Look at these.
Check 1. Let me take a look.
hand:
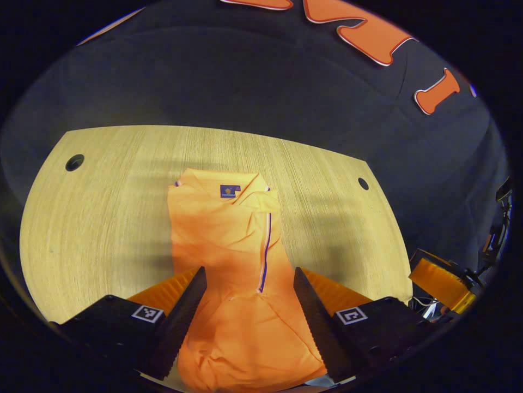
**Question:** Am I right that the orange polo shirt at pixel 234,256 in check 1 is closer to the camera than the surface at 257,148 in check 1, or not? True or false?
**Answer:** True

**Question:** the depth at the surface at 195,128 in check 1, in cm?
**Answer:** 37.2 cm

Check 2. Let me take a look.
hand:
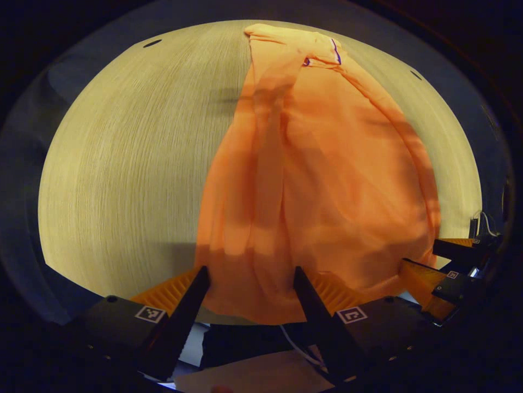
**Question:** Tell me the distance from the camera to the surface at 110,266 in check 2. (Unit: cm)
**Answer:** 11.8 cm

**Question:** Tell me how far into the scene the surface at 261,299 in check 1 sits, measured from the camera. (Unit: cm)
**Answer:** 23.1 cm

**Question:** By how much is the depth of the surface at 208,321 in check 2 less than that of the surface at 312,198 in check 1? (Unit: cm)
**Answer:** 27.3 cm

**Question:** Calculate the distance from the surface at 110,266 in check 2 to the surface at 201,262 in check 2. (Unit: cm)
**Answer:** 11.6 cm

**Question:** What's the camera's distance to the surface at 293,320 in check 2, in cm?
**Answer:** 11.3 cm

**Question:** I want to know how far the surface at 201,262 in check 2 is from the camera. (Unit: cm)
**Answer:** 12.5 cm

